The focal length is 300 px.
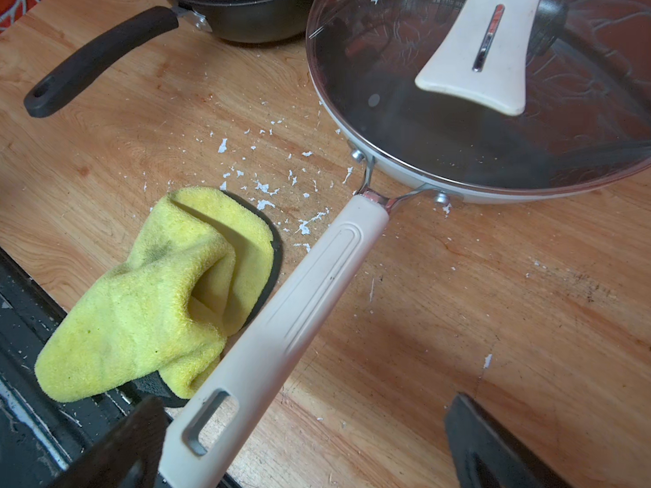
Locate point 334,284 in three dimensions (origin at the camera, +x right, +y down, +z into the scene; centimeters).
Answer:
(0.5, 2.1, 16.8)

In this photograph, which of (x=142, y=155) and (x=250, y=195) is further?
(x=142, y=155)

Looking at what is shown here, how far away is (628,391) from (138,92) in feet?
1.917

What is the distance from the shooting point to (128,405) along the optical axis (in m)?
0.248

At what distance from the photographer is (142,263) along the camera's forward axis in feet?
0.852

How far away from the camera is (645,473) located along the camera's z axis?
0.220m

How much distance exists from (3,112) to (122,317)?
41.1cm

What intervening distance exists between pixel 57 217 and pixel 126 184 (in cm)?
8.5

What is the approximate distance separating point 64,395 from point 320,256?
0.247 meters

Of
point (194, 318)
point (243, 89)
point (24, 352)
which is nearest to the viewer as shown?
point (194, 318)

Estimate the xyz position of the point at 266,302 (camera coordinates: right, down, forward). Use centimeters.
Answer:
(-5.7, 5.2, 27.6)

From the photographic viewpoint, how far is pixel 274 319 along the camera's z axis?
15.3 centimetres

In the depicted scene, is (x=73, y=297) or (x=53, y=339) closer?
(x=53, y=339)

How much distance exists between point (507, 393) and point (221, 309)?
24.0 cm

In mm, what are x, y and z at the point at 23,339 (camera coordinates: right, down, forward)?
(-299, 88, 273)

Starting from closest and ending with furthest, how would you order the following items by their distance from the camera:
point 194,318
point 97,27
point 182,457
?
1. point 182,457
2. point 194,318
3. point 97,27

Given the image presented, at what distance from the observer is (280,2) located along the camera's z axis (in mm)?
309

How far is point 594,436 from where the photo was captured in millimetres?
228

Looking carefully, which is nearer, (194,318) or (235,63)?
(194,318)

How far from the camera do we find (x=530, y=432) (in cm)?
23.0

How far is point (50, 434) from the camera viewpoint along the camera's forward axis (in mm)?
241

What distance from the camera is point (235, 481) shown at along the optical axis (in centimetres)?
22.5

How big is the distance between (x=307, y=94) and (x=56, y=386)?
0.370 metres
